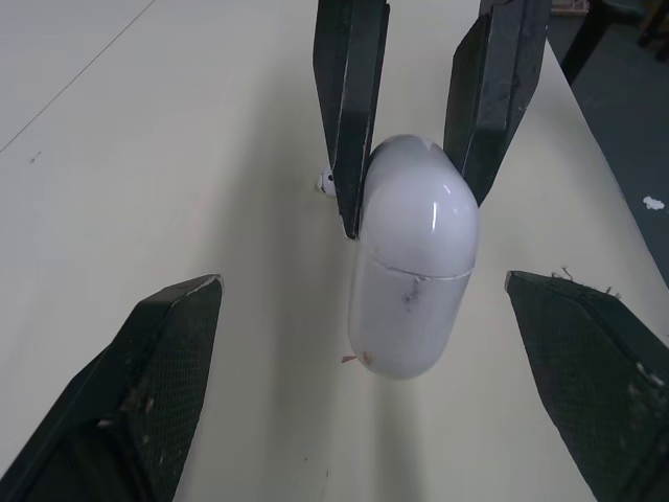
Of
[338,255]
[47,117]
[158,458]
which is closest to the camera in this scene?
[158,458]

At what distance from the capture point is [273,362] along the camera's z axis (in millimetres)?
180

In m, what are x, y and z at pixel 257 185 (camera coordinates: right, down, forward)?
(-0.047, -0.040, 0.249)

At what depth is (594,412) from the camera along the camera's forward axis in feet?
0.222

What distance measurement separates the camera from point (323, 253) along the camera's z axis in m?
0.219

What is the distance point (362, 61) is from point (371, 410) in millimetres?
136

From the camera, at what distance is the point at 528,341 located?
86 millimetres

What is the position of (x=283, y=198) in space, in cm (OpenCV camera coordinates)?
(-3.1, -3.1, 24.3)

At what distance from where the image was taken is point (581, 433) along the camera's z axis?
0.071 metres

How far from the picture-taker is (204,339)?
0.086 m

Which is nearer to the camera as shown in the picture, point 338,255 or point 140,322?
point 140,322

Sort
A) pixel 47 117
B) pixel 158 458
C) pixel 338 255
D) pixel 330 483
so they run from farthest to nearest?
pixel 47 117
pixel 338 255
pixel 330 483
pixel 158 458

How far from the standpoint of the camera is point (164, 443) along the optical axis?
0.065 m

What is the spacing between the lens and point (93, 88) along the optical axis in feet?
1.009

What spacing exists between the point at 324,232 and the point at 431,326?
6.05 inches

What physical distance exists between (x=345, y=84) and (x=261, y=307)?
5.27 inches

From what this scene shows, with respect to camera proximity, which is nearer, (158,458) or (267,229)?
(158,458)

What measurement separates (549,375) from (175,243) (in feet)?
0.627

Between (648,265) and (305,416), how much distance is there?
208 millimetres

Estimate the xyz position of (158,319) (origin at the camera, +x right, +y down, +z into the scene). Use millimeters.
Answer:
(-30, 12, 70)

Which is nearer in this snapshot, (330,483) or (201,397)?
(201,397)

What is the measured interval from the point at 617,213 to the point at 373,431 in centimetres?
20.7

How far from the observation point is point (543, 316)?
0.082 metres
